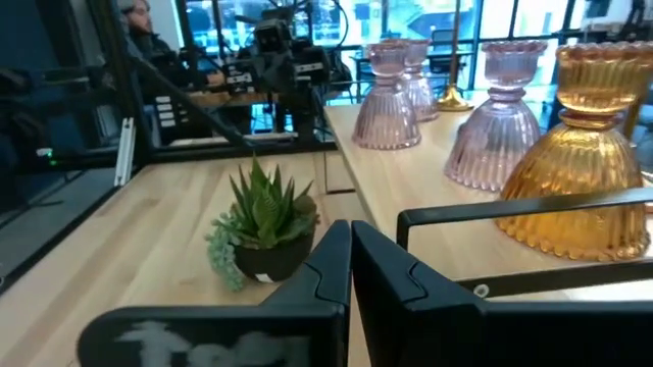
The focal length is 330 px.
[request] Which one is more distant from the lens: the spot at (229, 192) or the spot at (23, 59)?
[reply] The spot at (23, 59)
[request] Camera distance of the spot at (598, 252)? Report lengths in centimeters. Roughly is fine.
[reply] 15 cm
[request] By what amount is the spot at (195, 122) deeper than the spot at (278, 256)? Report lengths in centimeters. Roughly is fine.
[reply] 47 cm
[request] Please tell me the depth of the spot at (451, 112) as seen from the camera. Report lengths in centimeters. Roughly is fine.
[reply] 43 cm
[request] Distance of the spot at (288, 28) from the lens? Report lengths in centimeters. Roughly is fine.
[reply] 56 cm
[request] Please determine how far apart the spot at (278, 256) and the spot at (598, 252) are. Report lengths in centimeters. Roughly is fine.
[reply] 25 cm
